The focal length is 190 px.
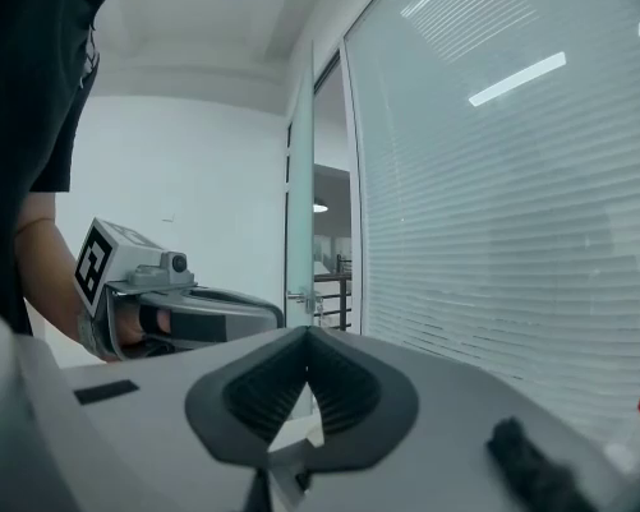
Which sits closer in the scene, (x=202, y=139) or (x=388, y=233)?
(x=388, y=233)

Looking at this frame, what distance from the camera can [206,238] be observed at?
1403mm

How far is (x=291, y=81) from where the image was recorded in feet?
4.713

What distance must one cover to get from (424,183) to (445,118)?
0.620 feet

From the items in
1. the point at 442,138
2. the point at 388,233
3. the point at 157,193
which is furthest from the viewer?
the point at 157,193

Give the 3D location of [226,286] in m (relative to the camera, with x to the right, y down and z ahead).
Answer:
(-0.756, 0.264, 1.476)

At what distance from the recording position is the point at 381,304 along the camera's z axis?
64.7 centimetres

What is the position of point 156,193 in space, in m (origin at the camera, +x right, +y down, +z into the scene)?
(-1.345, -0.484, 1.217)

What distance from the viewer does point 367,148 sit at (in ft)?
2.231

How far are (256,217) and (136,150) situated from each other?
1289 millimetres

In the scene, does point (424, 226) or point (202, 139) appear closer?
point (424, 226)

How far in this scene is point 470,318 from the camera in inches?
15.18

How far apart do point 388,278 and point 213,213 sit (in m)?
1.417

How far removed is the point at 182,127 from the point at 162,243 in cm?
107.0

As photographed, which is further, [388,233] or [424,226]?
[388,233]

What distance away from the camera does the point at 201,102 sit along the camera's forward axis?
1.299 metres

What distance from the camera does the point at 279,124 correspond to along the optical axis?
1593 mm

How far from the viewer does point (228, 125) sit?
1.416 meters

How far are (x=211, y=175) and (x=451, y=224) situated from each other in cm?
168.4

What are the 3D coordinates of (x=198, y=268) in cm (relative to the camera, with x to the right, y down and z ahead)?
(-96.8, 12.2, 138.6)

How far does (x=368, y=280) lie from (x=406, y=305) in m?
0.179

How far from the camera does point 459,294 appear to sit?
41.3cm

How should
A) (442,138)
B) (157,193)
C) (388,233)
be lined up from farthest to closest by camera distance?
(157,193), (388,233), (442,138)
